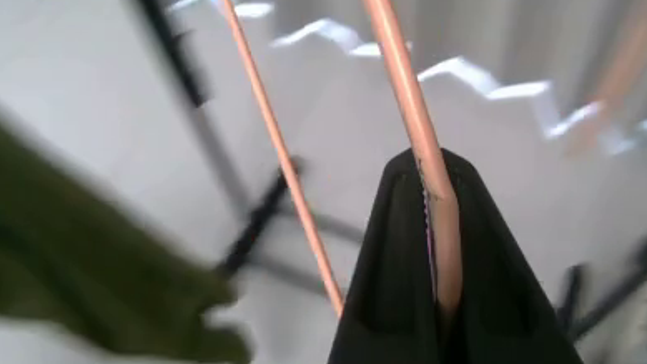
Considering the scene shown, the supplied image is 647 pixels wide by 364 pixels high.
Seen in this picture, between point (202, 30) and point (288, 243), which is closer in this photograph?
point (288, 243)

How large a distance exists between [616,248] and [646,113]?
339 millimetres

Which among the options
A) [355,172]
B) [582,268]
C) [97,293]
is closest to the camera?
[97,293]

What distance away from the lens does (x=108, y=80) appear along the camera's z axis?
5.351 feet

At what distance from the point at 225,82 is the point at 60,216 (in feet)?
3.62

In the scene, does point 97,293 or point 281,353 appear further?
point 281,353

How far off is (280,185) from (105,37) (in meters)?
0.82

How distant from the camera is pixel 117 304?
579mm

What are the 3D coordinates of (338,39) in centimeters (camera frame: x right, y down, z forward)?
(4.8, -42.2, 159.6)

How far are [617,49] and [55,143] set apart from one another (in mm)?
1451

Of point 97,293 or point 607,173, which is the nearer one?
point 97,293

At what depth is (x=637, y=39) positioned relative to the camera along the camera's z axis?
1.10m

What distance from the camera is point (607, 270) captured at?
3.750 feet

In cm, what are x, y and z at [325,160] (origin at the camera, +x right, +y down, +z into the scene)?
(0.8, -5.5, 139.1)

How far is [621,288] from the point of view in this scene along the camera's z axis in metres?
0.75

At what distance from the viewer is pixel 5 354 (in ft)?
3.96

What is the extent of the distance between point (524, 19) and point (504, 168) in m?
0.36

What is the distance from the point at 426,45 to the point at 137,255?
40.70 inches

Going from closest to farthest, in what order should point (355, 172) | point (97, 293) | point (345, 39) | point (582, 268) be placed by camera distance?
1. point (97, 293)
2. point (582, 268)
3. point (355, 172)
4. point (345, 39)

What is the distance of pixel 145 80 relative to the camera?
5.290ft

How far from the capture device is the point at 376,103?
1.46 meters

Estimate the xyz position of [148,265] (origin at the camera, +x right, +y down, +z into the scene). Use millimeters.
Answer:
(-190, 92, 613)

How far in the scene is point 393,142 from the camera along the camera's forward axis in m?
1.39
